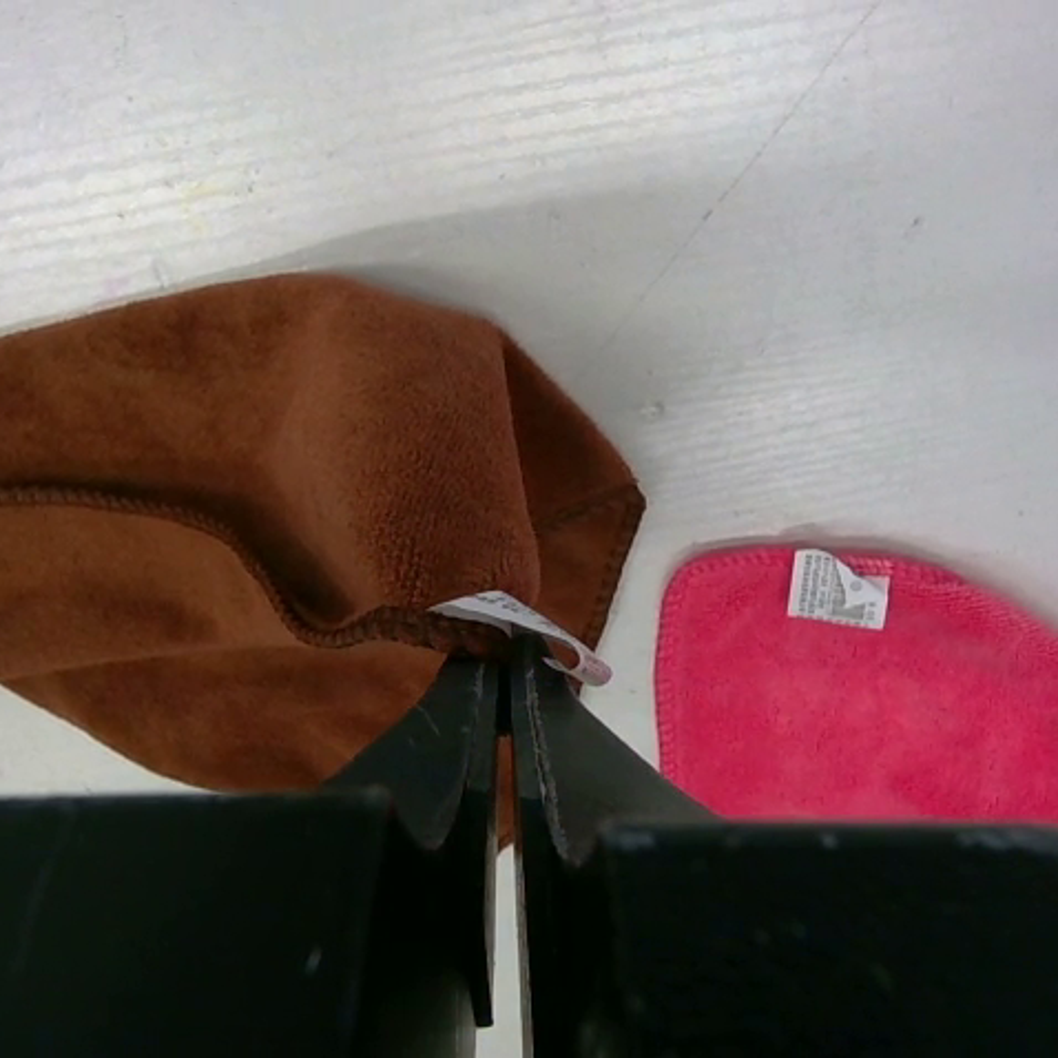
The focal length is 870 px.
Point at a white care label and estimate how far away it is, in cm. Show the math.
Location: (833, 592)
Endpoints: (793, 581), (885, 595)
Apparent size = √((885 − 793)² + (595 − 581)²) = 93 px
Physical size ≈ 2.3 cm
Distance = focal length × physical size ÷ apparent size = 870 × 2.3 ÷ 93 = 21.5 cm
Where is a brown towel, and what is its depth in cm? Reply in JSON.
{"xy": [182, 519], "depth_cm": 22.9}
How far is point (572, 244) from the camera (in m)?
0.214
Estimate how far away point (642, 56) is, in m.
0.196
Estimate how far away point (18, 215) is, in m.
0.223
